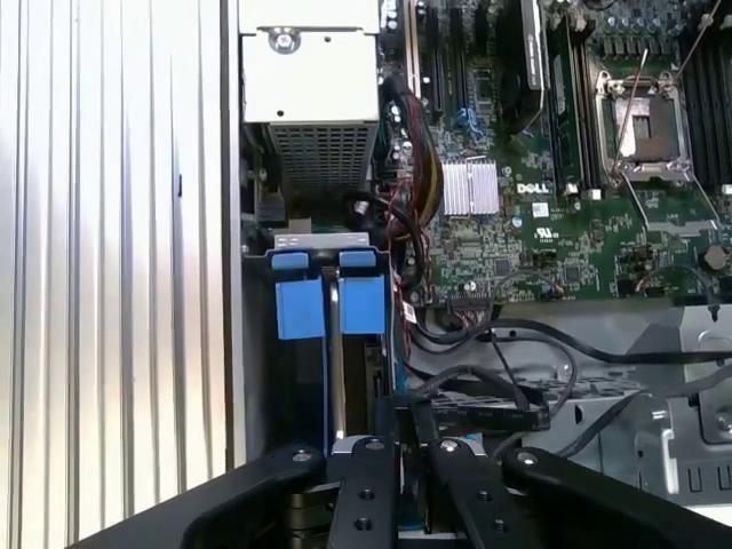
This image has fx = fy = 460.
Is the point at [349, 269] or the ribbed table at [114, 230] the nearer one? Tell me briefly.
That's the point at [349, 269].
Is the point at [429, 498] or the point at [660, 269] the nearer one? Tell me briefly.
That's the point at [429, 498].
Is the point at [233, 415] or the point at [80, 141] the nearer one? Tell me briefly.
That's the point at [233, 415].
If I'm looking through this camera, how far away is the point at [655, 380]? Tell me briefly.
30.0 cm.
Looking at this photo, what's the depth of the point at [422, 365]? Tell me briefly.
Roughly 35.2 cm.
